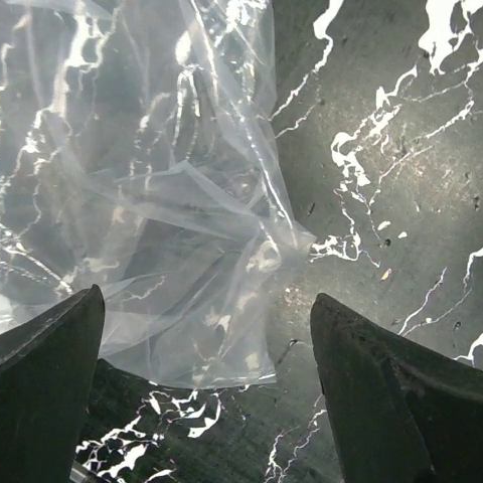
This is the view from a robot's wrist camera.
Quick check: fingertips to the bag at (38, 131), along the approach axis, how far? About 13.3 cm.
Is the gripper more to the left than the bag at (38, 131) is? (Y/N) N
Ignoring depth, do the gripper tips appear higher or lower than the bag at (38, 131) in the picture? Lower.
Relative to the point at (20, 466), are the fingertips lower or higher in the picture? Higher.
